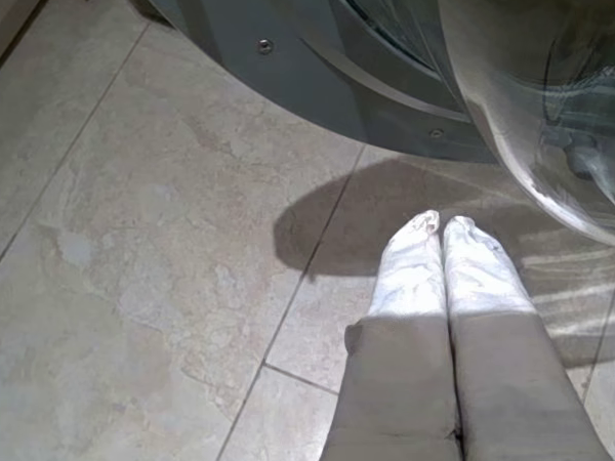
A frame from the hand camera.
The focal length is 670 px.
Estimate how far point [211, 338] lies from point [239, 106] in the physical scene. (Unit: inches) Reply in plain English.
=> It's about 12.1 inches.
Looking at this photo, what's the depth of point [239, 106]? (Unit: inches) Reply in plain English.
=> I'd estimate 35.2 inches.
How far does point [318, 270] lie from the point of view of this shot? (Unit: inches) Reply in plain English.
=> 31.5 inches.
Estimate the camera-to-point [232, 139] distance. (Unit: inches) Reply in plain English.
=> The depth is 34.5 inches.
